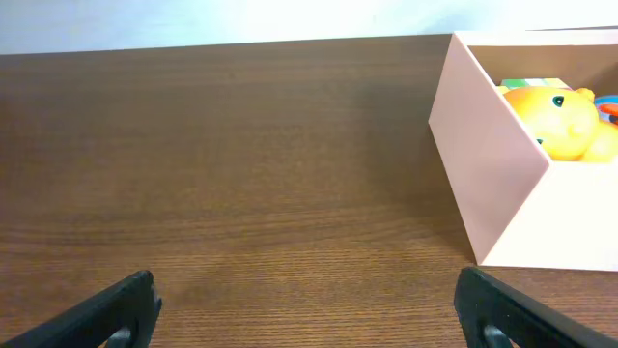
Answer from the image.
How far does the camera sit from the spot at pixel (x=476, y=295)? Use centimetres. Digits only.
8.5
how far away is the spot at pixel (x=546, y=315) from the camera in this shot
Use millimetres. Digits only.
64
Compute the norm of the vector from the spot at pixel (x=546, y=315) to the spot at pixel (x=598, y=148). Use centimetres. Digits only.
20.3
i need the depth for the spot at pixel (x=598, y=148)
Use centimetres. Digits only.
20.3
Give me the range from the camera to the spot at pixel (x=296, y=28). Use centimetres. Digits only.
54.1
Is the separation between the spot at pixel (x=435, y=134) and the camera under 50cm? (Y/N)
Y.
